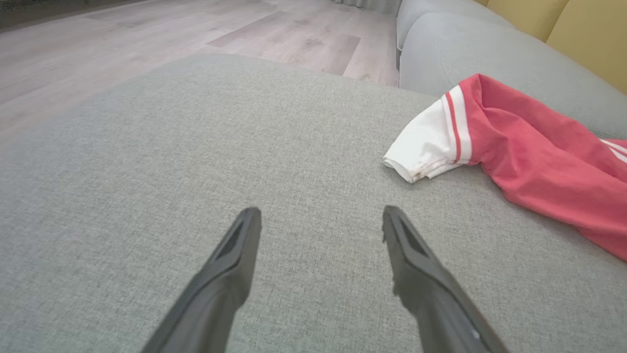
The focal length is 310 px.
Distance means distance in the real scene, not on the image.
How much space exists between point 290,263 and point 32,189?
184mm

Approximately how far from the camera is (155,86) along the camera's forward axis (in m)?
0.347

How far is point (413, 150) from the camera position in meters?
0.248

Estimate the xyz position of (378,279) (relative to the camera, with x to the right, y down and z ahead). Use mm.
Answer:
(39, 62, 179)

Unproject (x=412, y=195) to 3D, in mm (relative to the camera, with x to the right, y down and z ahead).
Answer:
(77, 15, 236)

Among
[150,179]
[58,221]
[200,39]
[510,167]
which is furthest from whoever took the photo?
[200,39]

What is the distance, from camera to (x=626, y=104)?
679mm

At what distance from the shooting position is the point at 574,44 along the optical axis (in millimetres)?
1171

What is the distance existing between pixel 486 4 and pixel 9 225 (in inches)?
116.72

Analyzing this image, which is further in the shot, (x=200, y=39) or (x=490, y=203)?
(x=200, y=39)

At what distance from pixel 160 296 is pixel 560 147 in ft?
1.082

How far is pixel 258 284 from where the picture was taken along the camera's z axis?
0.170m

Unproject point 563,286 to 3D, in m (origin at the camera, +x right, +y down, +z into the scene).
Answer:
(0.164, 0.071, 0.188)

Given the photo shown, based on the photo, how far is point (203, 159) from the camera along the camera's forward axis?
0.242 meters

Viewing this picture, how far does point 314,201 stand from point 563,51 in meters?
1.554

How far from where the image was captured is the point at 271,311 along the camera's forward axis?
0.527ft

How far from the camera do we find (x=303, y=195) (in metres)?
0.223

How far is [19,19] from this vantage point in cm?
154.6

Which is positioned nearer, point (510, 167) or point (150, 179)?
point (150, 179)

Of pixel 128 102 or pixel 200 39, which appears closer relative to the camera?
pixel 128 102

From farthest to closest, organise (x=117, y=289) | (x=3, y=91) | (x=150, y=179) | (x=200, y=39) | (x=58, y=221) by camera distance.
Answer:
(x=200, y=39) → (x=3, y=91) → (x=150, y=179) → (x=58, y=221) → (x=117, y=289)

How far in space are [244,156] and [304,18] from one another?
253.7 cm

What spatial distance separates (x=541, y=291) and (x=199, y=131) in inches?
11.09
